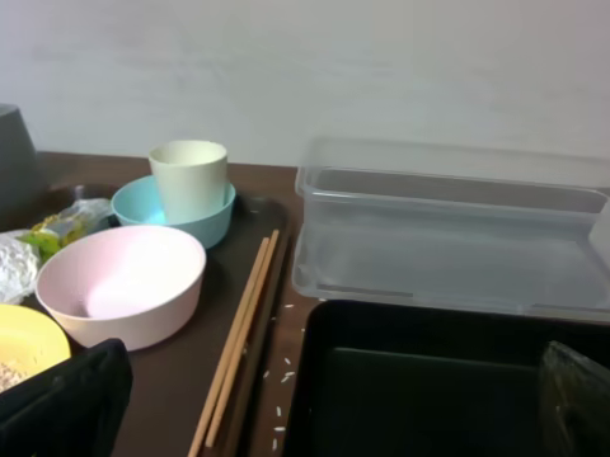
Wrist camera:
Query: Camera-to-surface at (x=515, y=321) range? (Unit: centimeters)
Result: About 28.9 cm
Query: camera to the surface at (x=154, y=353) longer than camera to the surface at (x=475, y=424)?
Result: Yes
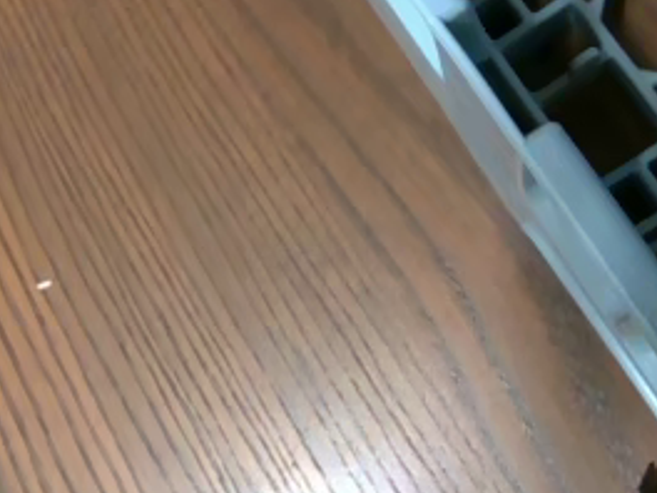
Query: Camera-to-surface at (x=404, y=265) range? (Unit: centimeters)
Result: About 26.5 cm
Query: camera to the surface at (x=610, y=262) longer than camera to the surface at (x=645, y=449)?
Result: No
